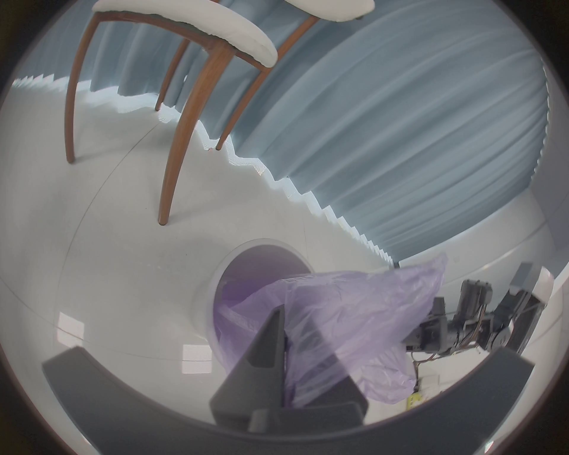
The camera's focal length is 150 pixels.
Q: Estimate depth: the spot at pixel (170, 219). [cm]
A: Roughly 36.8 centimeters.
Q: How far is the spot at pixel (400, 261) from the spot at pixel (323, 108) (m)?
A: 2.616 meters or so.
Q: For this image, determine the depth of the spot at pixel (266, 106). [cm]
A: The depth is 48.6 centimeters.
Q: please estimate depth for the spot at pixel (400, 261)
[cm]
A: Somewhere near 214.0 centimeters.
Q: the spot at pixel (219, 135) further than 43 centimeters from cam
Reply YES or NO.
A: YES
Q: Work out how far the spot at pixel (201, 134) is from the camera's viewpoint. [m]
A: I'd estimate 0.572 meters.
